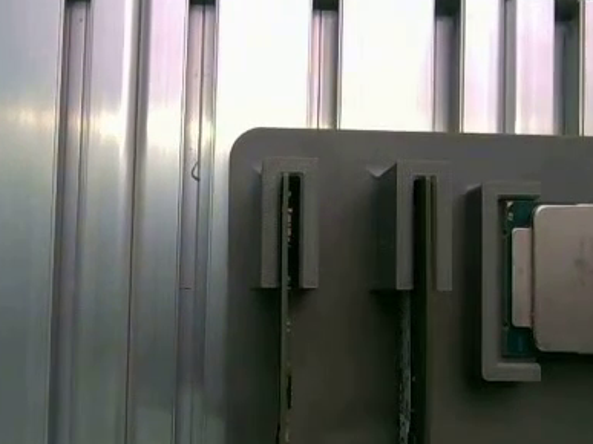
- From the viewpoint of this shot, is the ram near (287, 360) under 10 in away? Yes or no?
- yes
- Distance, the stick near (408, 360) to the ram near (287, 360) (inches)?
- 1.5 in
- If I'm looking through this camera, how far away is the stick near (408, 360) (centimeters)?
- 17.6 cm
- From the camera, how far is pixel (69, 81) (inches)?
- 7.4 in
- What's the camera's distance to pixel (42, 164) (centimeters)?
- 18.3 cm
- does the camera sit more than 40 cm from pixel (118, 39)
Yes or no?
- no
